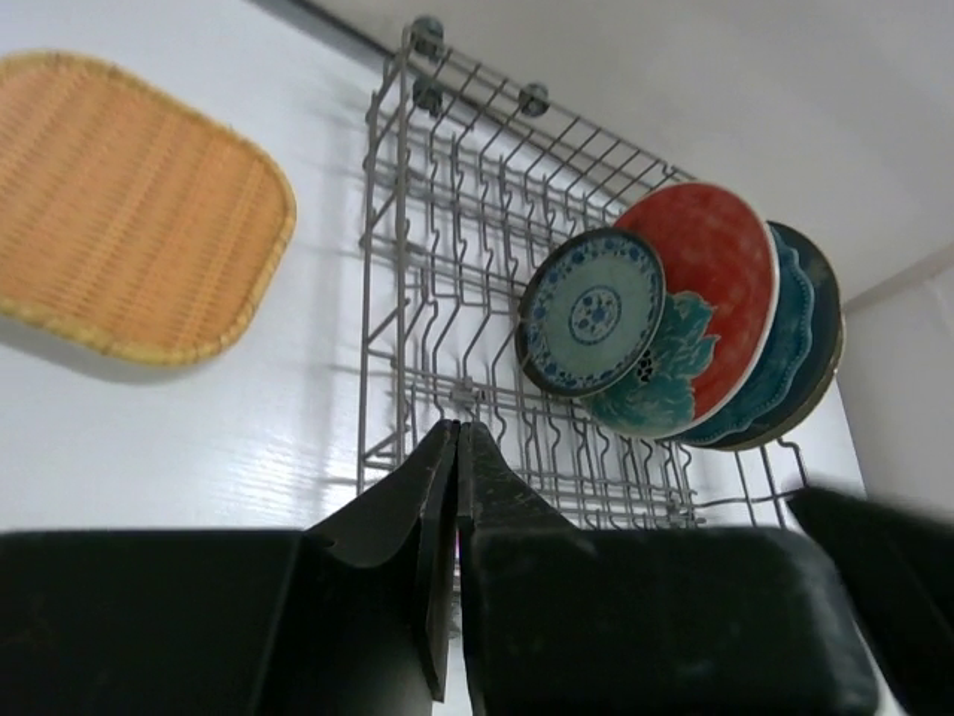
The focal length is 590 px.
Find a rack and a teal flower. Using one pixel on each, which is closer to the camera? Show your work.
Rack: at (485, 175), depth: about 60.2 cm
Teal flower: at (650, 403), depth: about 45.4 cm
Depths: 45.4 < 60.2
Answer: teal flower
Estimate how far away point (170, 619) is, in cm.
3.1
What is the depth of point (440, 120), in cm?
57.4
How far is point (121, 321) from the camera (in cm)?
34.2
